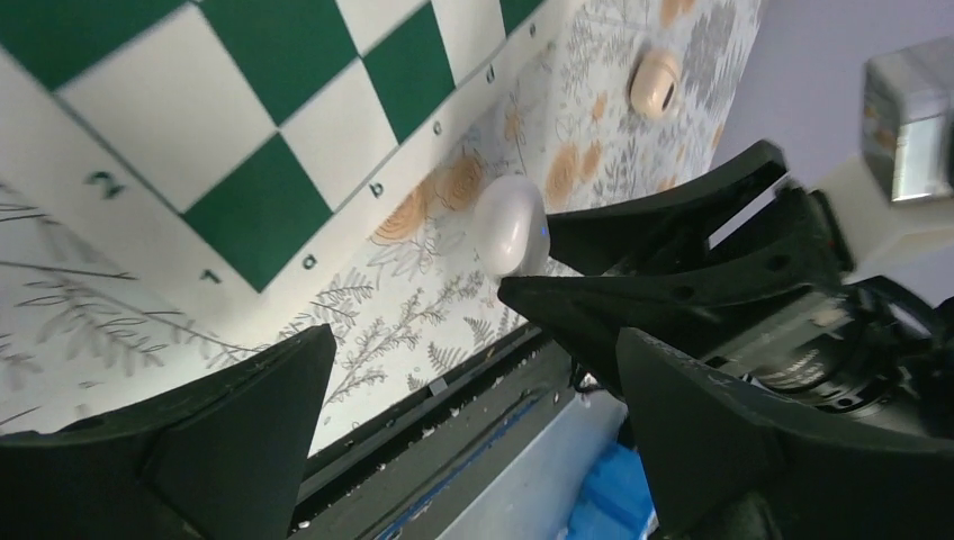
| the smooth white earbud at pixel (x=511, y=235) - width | 3.3 cm |
